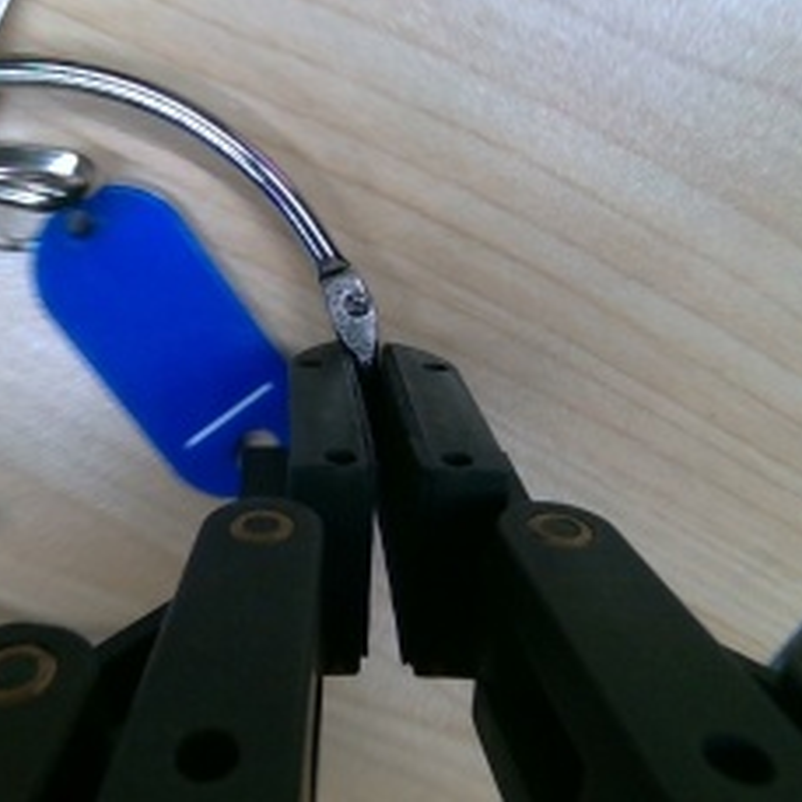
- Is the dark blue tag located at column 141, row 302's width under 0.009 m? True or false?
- False.
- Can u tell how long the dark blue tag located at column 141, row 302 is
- Approximately 0.039 m.
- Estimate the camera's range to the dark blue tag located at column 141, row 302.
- Approximately 0.104 m.
